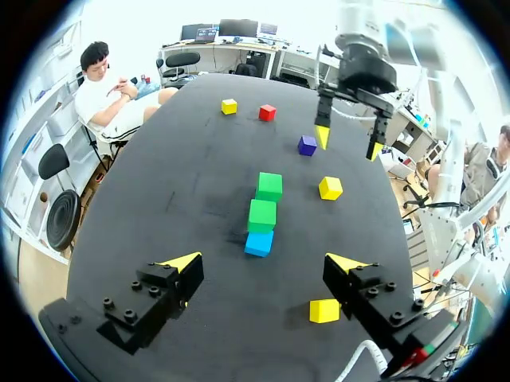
Prompt: Checking: how far is the green cube at pixel [263, 210] from my camera right now?
Options: 194 mm | 93 mm
Response: 194 mm

Prompt: Please check if the green cube at pixel [263, 210]'s width goes beyond 20 mm.
Options: Yes | No
Response: Yes

Prompt: distance from the green cube at pixel [263, 210] to the red cube at pixel [268, 111]?
Options: 286 mm | 439 mm | 674 mm
Response: 286 mm

